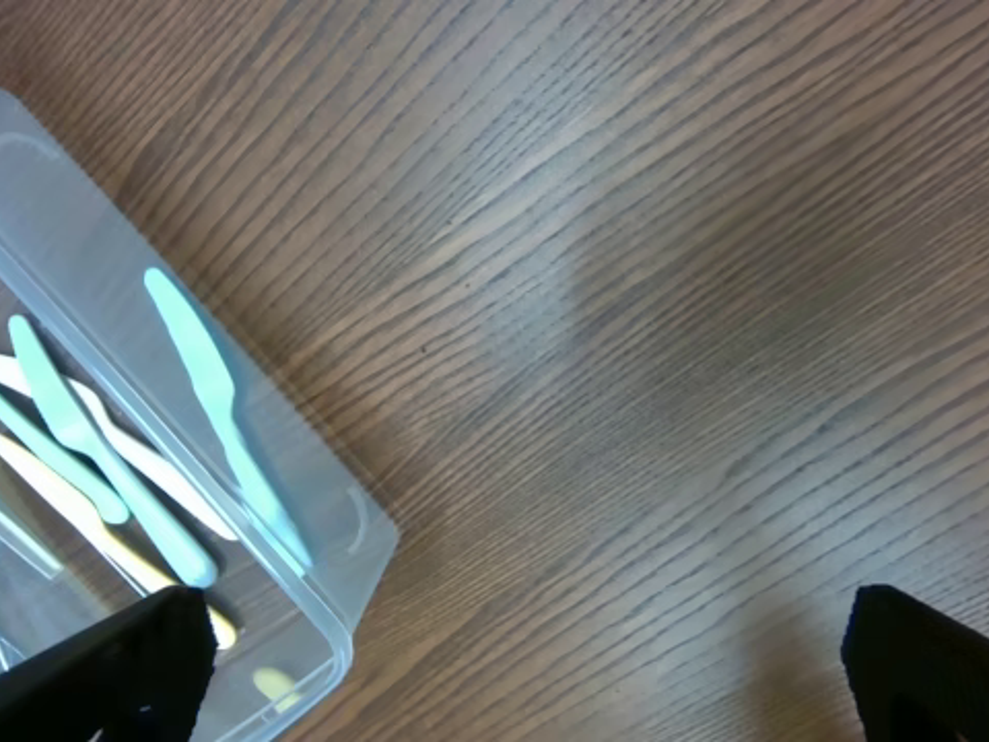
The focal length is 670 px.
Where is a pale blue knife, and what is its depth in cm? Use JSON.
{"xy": [75, 429], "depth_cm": 35.5}
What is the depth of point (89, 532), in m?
0.37
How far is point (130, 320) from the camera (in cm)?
28.1
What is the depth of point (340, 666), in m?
0.26
